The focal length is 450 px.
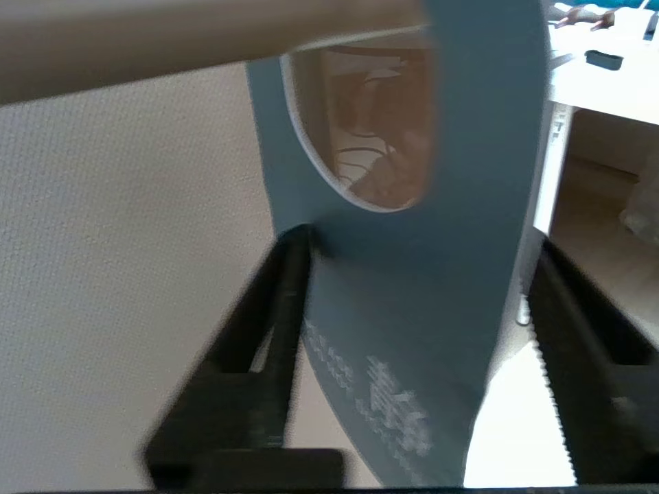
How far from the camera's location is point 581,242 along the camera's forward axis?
62.01 inches

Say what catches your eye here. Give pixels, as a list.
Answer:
- handle (175,41)
- sign (415,274)

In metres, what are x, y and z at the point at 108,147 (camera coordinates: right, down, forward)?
(-0.065, -0.030, 0.140)

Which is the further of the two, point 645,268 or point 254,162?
point 645,268

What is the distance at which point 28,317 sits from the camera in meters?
0.16

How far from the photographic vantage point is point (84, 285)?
15.8cm

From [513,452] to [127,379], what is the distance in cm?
106.8

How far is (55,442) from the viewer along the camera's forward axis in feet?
0.61

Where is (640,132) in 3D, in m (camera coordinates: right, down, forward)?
(1.321, -0.488, 1.774)

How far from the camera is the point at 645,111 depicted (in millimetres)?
748

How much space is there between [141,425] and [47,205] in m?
0.11

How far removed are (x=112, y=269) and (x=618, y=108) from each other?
3.007 feet

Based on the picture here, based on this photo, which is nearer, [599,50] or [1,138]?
[1,138]

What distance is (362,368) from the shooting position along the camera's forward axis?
13.2cm

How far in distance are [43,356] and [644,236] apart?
72.70 inches

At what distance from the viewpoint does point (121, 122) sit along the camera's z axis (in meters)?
0.14

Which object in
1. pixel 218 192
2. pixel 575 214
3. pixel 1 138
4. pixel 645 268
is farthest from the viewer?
pixel 575 214

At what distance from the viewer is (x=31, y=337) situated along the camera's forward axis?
160 millimetres
